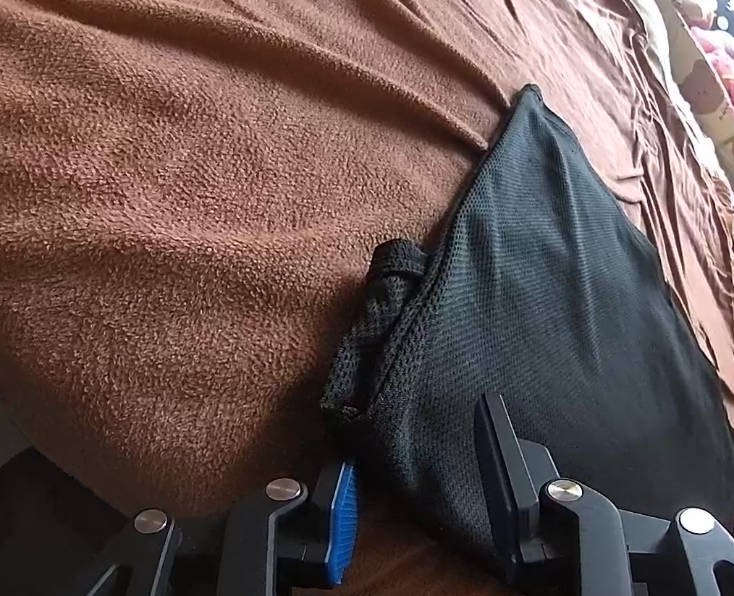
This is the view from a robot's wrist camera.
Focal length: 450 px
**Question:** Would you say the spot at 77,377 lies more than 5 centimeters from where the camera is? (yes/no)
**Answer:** yes

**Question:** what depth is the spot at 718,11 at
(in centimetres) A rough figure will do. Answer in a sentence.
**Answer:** The estimated depth of the spot at 718,11 from the camera is 120 centimeters.

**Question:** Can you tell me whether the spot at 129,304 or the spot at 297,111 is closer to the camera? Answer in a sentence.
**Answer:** In this photo, of the spot at 129,304 and the spot at 297,111, the one closer to the camera is the spot at 129,304.

